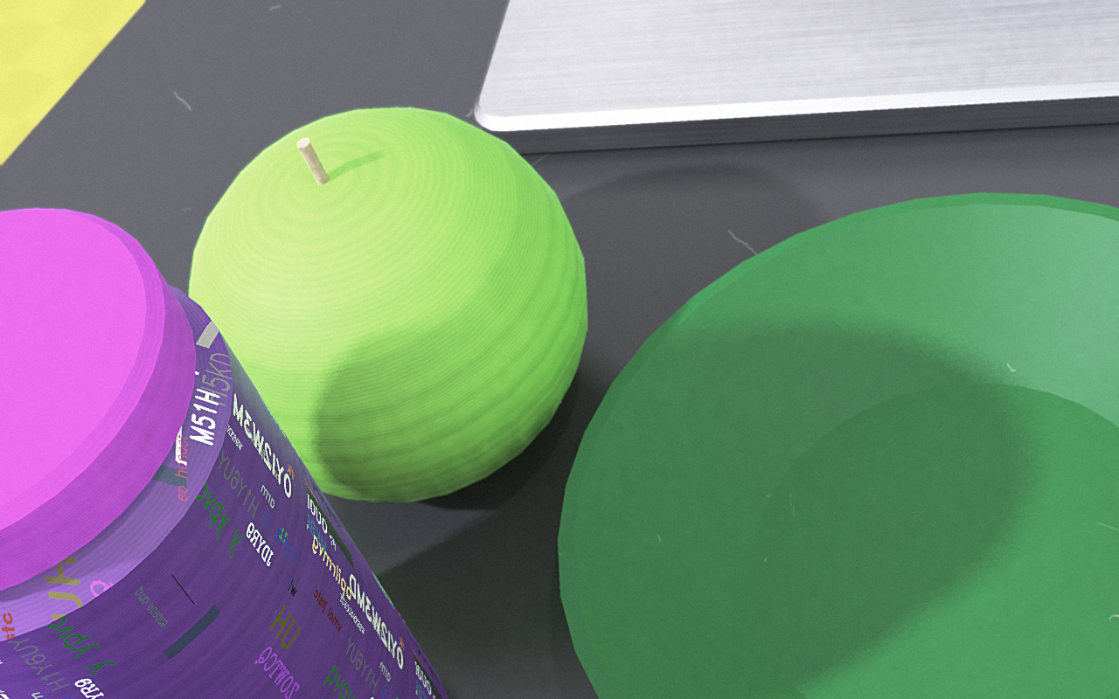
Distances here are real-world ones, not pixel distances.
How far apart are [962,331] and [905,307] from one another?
0.48 inches

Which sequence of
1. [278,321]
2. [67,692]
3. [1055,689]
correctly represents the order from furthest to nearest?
[278,321] → [1055,689] → [67,692]

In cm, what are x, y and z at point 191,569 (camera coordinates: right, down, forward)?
(-5.3, 3.2, 30.1)

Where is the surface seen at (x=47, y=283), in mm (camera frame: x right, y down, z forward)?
(-75, -10, 306)

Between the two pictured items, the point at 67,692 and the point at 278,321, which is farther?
the point at 278,321

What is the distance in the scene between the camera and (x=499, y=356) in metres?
0.39

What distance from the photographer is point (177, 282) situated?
0.50m

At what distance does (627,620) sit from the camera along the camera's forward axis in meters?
0.38

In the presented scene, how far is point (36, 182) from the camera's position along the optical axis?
53.6 cm

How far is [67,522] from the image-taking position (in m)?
0.28

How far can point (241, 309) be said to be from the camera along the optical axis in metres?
0.39

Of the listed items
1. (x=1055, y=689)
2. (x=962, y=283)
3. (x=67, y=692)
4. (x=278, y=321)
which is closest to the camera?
(x=67, y=692)

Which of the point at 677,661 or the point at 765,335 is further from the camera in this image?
the point at 765,335

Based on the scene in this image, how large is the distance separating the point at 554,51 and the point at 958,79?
0.10m

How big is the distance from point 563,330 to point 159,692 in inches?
4.82

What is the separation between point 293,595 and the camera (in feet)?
1.06

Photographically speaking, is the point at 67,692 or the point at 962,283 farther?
the point at 962,283

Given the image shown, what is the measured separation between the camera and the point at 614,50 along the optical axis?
1.596 feet

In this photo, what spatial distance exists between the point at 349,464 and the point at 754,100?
133 millimetres

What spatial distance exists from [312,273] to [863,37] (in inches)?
5.98

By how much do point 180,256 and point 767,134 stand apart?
145 mm

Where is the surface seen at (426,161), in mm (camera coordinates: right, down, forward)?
(-25, -36, 392)

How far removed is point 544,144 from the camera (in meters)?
0.48
